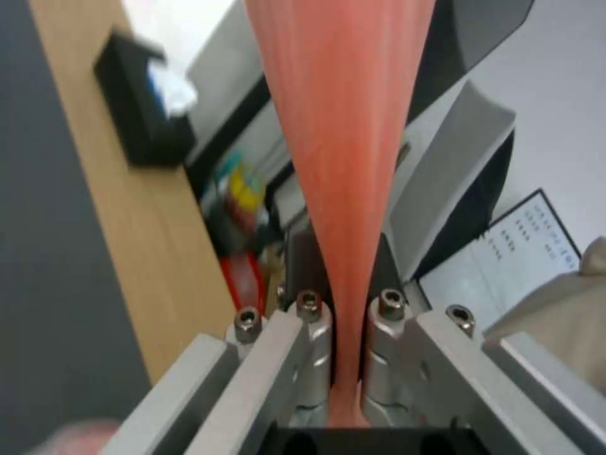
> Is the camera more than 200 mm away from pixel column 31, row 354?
yes
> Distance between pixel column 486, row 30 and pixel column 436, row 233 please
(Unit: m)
0.596
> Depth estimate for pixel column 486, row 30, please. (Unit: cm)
99.8
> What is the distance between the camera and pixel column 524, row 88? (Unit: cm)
213.8
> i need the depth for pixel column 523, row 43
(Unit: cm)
214.0
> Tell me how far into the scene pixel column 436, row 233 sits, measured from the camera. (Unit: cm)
131.0
